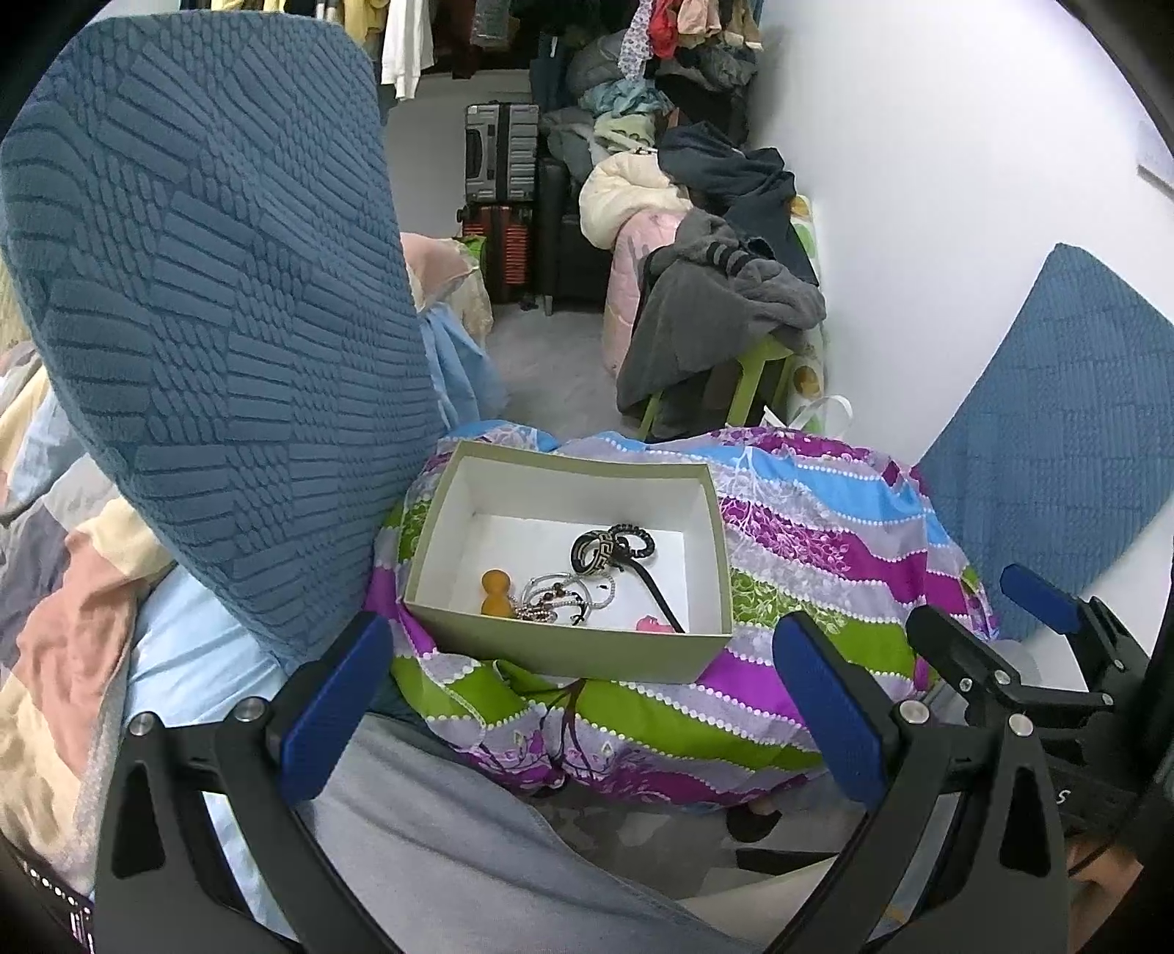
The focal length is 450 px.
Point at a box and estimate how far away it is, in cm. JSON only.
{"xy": [507, 508], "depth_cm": 48.7}
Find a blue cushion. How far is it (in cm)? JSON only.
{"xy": [307, 389], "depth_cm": 25.4}
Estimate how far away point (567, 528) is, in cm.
49.4
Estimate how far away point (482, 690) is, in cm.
28.6
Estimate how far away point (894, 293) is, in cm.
69.9
